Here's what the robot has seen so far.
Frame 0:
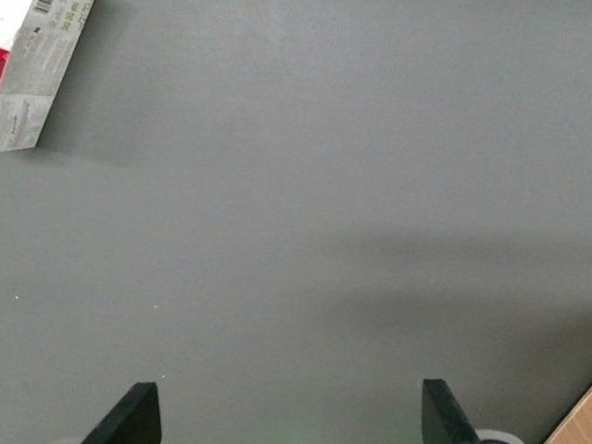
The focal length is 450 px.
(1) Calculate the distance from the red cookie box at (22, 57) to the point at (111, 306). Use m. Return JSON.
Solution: {"answer_m": 0.332}
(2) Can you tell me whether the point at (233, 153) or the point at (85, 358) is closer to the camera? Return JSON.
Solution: {"answer": "point at (233, 153)"}
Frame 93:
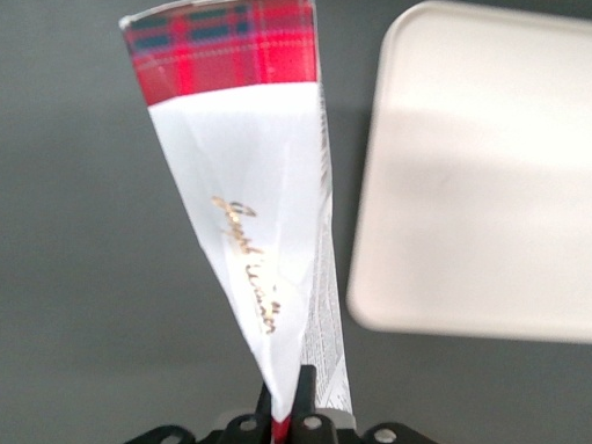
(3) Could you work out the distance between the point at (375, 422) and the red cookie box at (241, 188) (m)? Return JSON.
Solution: {"answer_m": 0.400}
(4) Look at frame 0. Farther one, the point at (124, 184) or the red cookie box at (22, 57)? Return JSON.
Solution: {"answer": "point at (124, 184)"}
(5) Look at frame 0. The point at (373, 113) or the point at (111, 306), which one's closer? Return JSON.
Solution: {"answer": "point at (373, 113)"}
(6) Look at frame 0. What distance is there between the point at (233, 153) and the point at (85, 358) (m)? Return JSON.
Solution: {"answer_m": 0.386}
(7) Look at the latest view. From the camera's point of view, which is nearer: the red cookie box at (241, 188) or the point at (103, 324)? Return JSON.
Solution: {"answer": "red cookie box at (241, 188)"}
